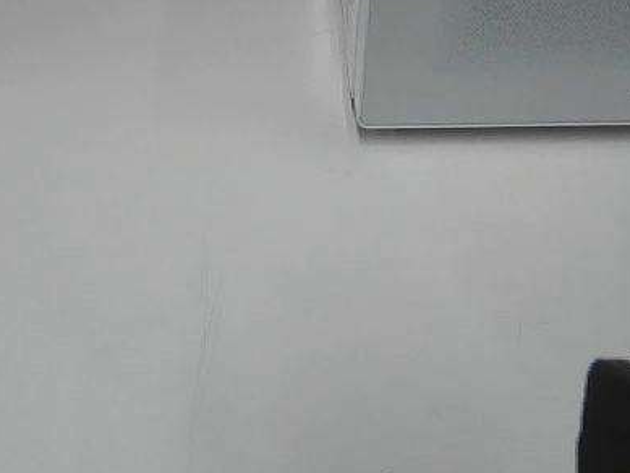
Not the pixel distance, the real one: how far is the surface at (562, 7) from the surface at (242, 271)? Give it in centimetres. Leave out the unit.
Answer:
23.8
Not the pixel distance, the real one: how far is the surface at (268, 441) from the surface at (502, 264)? Give it in centimetres. Leave out the unit.
Answer:
17.4
Not the pixel distance, the real one: how far is the surface at (107, 224) from the surface at (157, 4)? Give it in centimetres. Leave out the unit.
Answer:
24.3
I'd like to know which is nearer the camera: the surface at (225, 402) or the surface at (107, 224).
Answer:
surface at (225, 402)
Distance of the surface at (157, 4) from the lens? Give it in centimetres. Leave out the unit.
Answer:
64.9
Say which is more distant from the camera: the surface at (268, 441) or the surface at (562, 7).
Answer:
surface at (562, 7)
